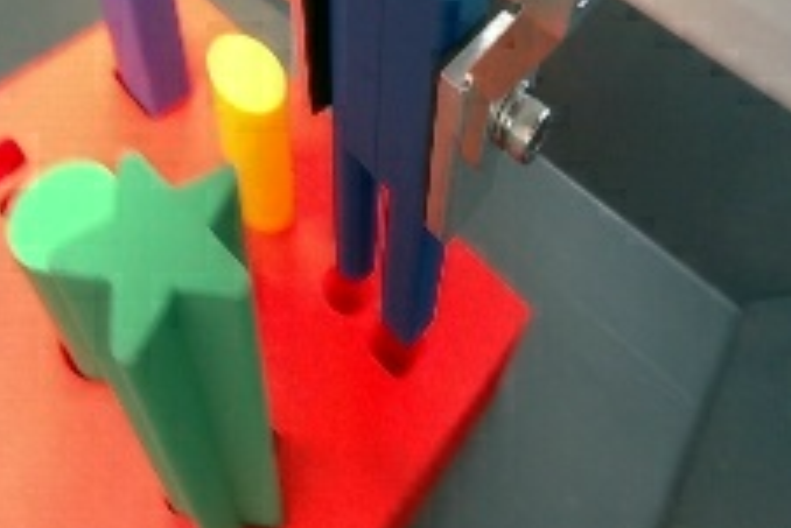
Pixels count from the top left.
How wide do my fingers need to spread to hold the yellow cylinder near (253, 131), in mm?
~24 mm
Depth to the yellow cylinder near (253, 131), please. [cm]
~19.0 cm
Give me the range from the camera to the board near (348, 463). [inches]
~7.2 in
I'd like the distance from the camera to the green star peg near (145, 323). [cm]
~8.8 cm
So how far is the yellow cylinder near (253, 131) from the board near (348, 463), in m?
~0.091 m
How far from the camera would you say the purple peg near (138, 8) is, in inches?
~8.5 in
